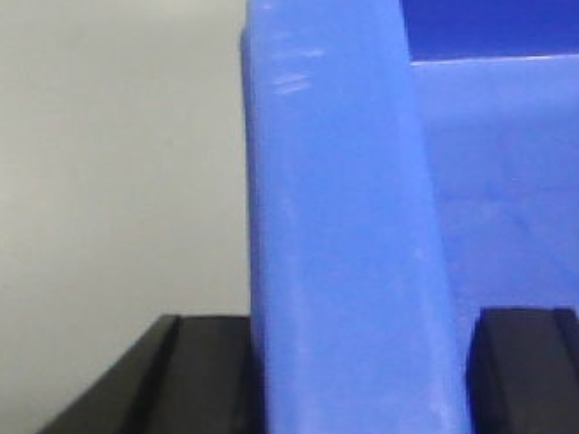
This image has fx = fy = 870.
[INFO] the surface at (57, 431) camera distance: 0.09m.
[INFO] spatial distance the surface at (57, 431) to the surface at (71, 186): 1.33m.
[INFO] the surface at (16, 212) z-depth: 1.38m.
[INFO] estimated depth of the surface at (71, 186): 1.38m.
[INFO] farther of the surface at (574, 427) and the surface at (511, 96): The surface at (511, 96).
